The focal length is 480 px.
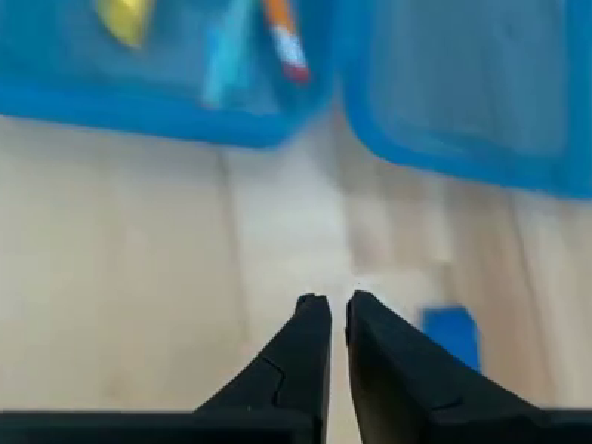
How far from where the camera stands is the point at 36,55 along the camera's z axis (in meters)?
0.185

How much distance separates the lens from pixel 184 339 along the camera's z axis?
175 millimetres

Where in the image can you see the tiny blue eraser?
(452, 336)

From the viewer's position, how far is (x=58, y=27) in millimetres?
189

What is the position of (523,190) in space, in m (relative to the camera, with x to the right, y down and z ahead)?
(0.101, -0.014, 0.214)

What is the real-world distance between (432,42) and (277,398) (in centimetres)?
20.0

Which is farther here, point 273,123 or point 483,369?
point 483,369

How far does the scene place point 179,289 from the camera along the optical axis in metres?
0.178

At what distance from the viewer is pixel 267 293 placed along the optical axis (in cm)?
18.4

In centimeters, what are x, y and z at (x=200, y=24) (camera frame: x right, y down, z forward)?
(-3.9, -8.1, 19.9)

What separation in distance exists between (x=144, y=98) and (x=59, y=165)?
0.133 feet

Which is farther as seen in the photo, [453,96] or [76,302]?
[453,96]

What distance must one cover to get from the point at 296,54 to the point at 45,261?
123 millimetres

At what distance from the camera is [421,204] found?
0.667 ft

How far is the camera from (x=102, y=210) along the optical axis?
0.586ft

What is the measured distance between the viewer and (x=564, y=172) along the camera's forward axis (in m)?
0.220

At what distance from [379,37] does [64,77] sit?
132 millimetres

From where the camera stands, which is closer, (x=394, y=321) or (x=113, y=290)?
(x=394, y=321)
